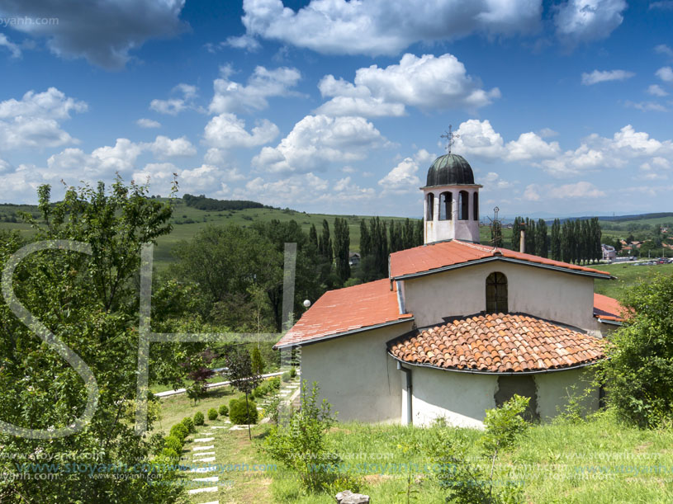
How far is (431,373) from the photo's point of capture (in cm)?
1332

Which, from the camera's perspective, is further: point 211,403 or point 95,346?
point 211,403

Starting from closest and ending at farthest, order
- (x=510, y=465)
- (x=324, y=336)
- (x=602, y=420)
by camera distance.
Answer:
(x=510, y=465)
(x=602, y=420)
(x=324, y=336)

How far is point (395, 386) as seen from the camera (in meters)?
14.7

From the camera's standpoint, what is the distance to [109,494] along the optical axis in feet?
18.3

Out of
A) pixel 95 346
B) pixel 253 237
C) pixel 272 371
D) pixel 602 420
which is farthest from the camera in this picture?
pixel 253 237

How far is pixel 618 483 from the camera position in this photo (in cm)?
695

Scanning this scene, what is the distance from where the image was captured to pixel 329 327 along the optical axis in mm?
15482

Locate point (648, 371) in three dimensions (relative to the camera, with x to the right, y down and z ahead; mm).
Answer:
(6717, 2583, 9751)

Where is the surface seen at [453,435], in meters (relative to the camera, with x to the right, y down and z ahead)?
(2.94, 4.64, 11.26)

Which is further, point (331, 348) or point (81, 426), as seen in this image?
point (331, 348)

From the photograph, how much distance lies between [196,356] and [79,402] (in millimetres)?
4694

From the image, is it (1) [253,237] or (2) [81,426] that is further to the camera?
(1) [253,237]

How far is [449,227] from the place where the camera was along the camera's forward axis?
23132 mm

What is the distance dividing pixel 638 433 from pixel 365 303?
1177 centimetres

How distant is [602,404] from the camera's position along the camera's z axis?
532 inches

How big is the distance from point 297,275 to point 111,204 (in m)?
43.2

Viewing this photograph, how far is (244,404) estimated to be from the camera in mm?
18231

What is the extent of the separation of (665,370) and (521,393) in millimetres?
3586

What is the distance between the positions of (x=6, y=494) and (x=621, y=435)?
1087 centimetres

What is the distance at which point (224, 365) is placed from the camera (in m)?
33.6

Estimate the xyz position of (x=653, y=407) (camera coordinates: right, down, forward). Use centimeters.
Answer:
(706, 347, 1010)

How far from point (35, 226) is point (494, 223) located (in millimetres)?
18286
